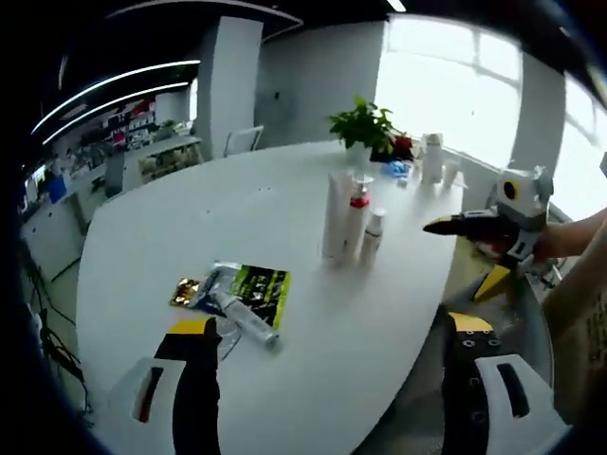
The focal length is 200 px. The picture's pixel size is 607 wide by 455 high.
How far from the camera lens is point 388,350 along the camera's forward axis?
0.802 ft

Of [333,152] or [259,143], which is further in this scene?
[259,143]

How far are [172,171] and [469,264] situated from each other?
470.7cm

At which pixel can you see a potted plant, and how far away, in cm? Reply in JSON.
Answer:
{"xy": [363, 128], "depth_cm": 91.6}

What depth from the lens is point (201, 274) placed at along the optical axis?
321 millimetres

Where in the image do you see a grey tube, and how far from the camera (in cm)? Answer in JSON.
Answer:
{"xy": [243, 317], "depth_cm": 23.9}

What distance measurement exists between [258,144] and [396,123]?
246.7cm

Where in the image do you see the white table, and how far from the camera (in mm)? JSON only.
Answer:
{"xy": [189, 217], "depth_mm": 471}

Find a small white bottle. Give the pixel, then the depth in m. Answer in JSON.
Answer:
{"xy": [373, 235], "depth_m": 0.338}

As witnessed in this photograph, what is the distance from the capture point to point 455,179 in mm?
1095

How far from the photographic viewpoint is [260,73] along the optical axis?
260.0cm

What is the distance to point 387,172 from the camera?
0.948m

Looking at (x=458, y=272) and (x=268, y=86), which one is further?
(x=268, y=86)

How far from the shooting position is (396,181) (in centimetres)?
87.7

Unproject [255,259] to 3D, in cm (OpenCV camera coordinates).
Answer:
(-13.4, 5.2, 37.6)

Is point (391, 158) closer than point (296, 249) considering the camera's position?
No

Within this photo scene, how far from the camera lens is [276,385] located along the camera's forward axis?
0.192 meters

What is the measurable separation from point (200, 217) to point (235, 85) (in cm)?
254.0

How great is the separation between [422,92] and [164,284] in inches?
102.67

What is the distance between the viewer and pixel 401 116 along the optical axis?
1956 mm

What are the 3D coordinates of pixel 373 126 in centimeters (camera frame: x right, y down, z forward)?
(25.5, -55.3, 92.0)
